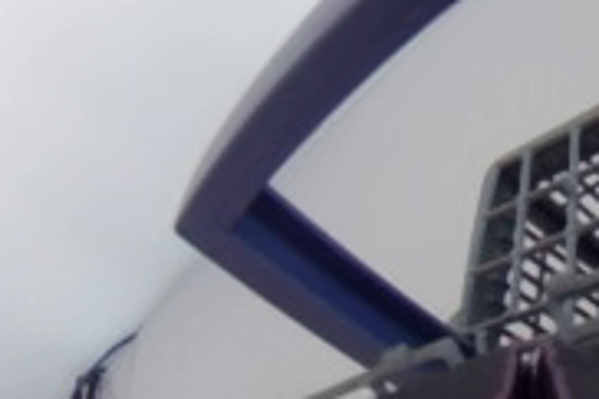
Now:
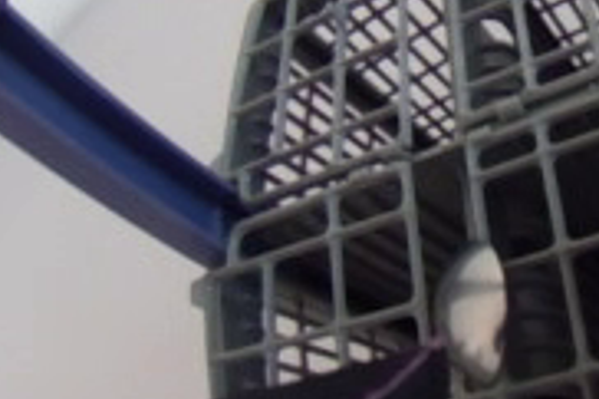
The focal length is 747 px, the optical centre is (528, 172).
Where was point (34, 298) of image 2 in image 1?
[271, 384]
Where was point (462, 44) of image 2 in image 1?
out of view
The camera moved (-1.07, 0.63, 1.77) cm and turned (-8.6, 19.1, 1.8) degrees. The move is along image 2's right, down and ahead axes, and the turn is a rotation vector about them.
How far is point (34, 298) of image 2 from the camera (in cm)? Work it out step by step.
In image 1: (271, 384)
Lens distortion: too large to triangulate
Depth by eye ~ 39.8 cm
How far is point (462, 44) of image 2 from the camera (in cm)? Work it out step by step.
In image 1: out of view, so can't triangulate
Depth by eye ~ 15.1 cm
